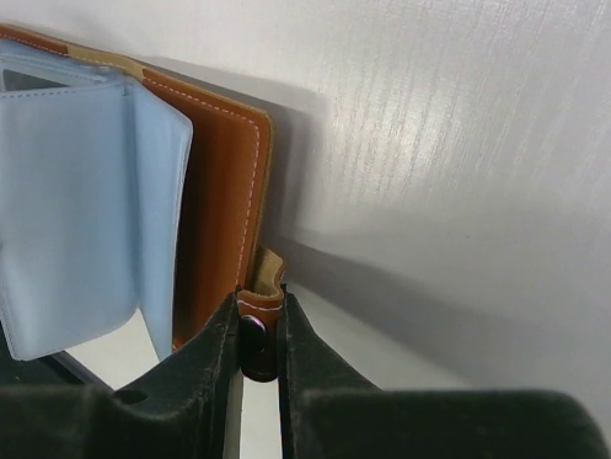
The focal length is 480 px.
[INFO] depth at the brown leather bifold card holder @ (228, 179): 5.4 inches
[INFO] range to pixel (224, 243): 5.8 inches
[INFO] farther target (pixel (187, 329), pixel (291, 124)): Pixel (187, 329)
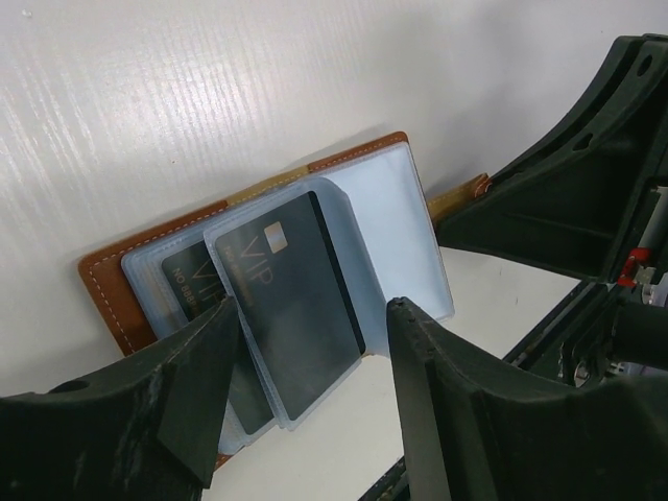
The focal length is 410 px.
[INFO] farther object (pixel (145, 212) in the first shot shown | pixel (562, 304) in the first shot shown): Pixel (145, 212) in the first shot shown
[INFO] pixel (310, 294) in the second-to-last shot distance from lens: 6.3 inches
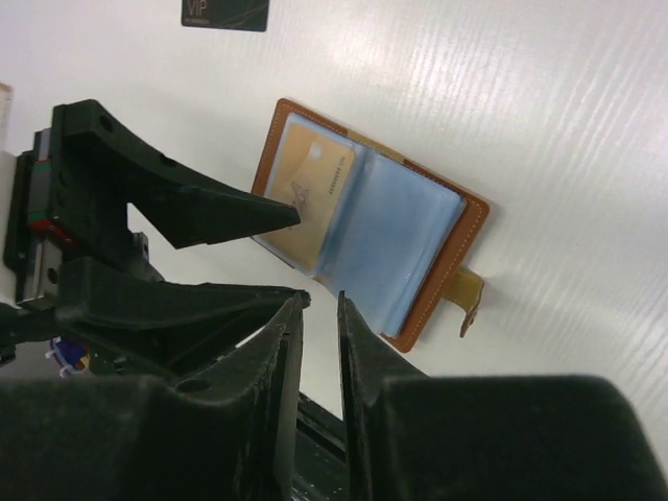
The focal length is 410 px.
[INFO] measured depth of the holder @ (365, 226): 10.0 inches
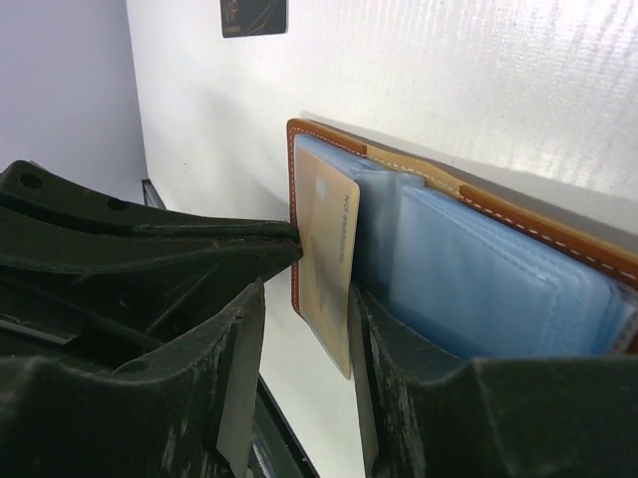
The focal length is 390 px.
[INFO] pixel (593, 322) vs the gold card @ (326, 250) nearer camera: Pixel (593, 322)
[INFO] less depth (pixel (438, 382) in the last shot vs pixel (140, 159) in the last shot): Pixel (438, 382) in the last shot
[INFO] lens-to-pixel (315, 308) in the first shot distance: 6.3 inches
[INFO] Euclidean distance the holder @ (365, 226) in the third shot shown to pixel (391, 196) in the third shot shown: 1.0 inches
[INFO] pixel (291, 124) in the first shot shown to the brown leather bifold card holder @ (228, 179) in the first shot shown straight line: 0.9 inches
